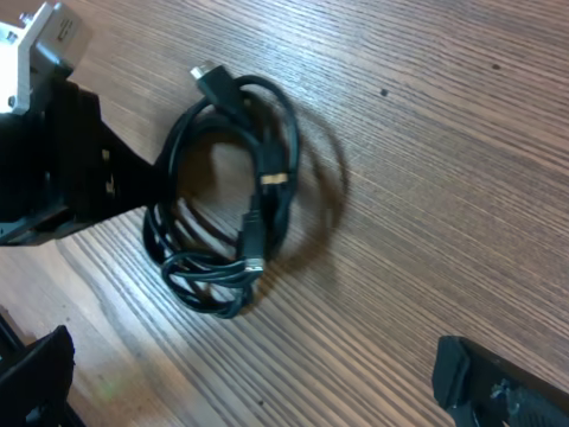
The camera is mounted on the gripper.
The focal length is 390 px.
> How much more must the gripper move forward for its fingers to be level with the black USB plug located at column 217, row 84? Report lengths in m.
0.179 m
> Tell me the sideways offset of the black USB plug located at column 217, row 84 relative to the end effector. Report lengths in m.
left by 0.027 m
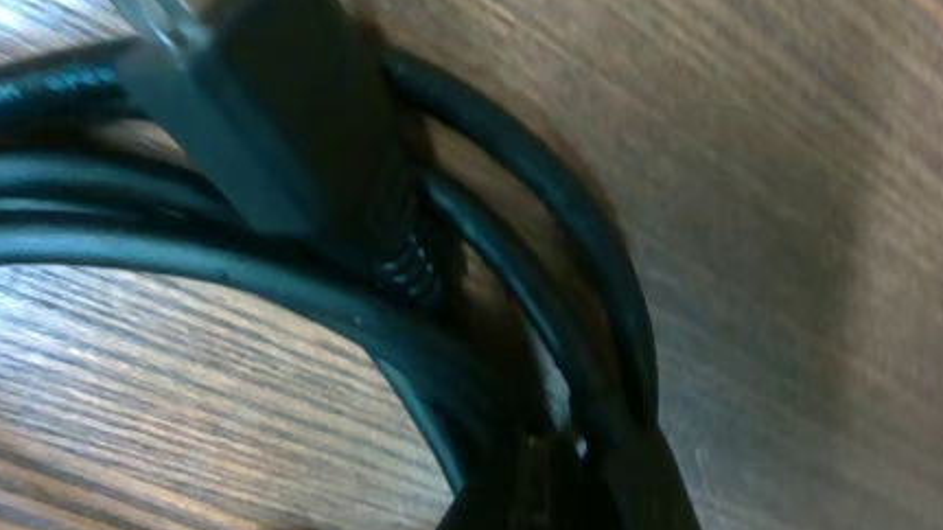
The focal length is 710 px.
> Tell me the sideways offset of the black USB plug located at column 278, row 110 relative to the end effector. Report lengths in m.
left by 0.022 m
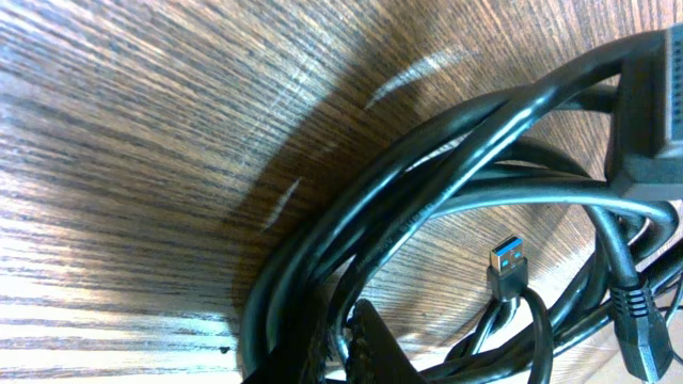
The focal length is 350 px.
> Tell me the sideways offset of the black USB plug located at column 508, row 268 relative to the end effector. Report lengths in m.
right by 0.069 m
